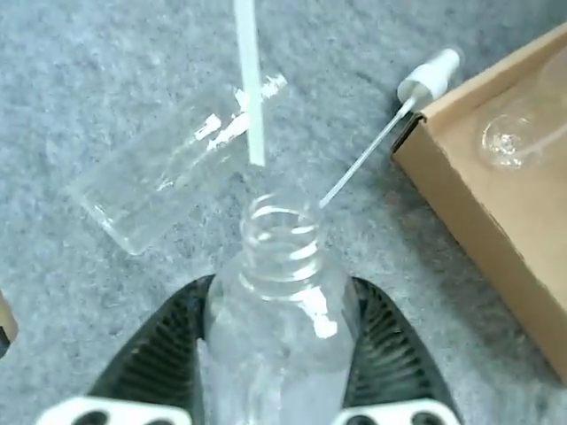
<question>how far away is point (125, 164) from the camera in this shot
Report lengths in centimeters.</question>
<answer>21 cm.</answer>
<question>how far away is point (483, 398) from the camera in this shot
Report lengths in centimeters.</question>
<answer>19 cm.</answer>
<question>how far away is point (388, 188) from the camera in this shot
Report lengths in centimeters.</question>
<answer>22 cm.</answer>
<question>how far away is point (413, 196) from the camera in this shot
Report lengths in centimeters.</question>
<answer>22 cm.</answer>
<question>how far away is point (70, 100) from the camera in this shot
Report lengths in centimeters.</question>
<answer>21 cm.</answer>
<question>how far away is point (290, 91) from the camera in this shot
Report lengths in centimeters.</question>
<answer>23 cm.</answer>
